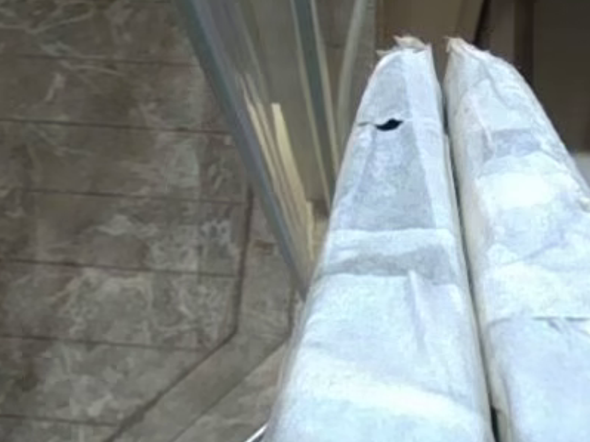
Distance from the point at (571, 42) to the point at (65, 49), in metres?
The estimated distance from the point at (571, 42) to the point at (65, 49) is 0.503 m.
Of the two, the point at (65, 49) and the point at (571, 42), which is closest to the camera?
Between the point at (65, 49) and the point at (571, 42), the lens is nearest to the point at (571, 42).
Not the pixel distance, the real one: how far is the point at (11, 247) from the point at (98, 73), in metres?
The estimated distance from the point at (98, 73) to the point at (11, 247) is 0.188 m.
